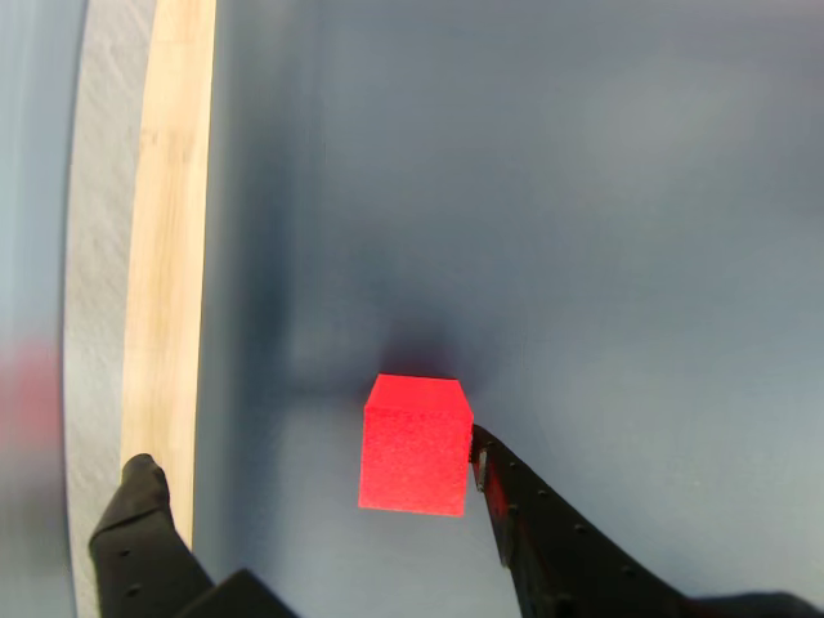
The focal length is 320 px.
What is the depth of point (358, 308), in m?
0.137
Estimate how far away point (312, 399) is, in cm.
14.1
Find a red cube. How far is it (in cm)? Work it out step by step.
Location: (419, 417)
Opposite edges: (363, 441), (469, 449)
Size in the image = √((469 − 363)² + (449 − 441)²) = 106 px
True size ≈ 3.4 cm
Distance = focal length × true size ÷ size in the image = 320 × 3.4 ÷ 106 = 10.3 cm
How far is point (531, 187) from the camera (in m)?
0.130
